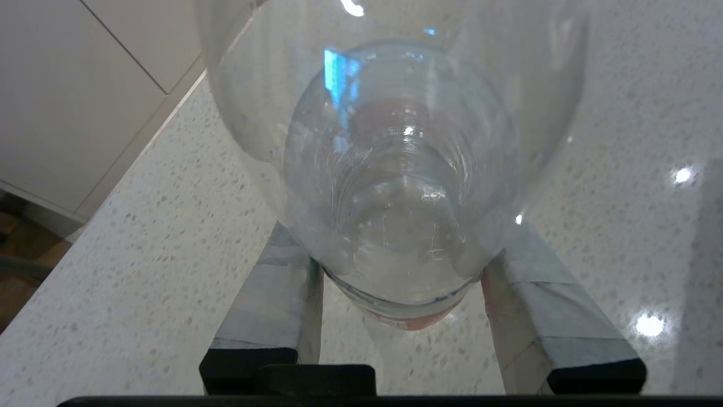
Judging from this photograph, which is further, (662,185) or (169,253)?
(169,253)

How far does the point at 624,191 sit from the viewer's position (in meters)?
0.19

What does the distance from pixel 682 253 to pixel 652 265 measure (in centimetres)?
1.6

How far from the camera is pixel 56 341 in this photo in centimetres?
20.7

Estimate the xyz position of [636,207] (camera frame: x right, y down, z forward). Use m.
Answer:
(0.139, -0.001, 0.184)

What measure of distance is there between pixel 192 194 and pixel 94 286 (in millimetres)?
77

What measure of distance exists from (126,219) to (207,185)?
0.06 metres

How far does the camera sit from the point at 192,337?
0.638 feet

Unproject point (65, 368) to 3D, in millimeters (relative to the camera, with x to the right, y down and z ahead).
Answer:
(-162, 87, 200)

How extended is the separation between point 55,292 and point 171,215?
8.2cm

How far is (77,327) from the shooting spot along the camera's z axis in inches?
8.20

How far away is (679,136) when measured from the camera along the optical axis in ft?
0.64

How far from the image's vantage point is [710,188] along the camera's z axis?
0.18 meters

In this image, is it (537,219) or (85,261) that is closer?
(537,219)

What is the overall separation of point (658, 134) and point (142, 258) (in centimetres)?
30.0

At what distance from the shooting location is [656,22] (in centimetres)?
22.4

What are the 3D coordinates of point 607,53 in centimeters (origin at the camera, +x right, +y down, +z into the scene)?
(15.0, -9.5, 22.1)

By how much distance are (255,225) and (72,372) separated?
0.12m

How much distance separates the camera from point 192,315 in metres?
0.20

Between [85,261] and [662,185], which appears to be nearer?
[662,185]

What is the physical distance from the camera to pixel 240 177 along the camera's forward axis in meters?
0.23
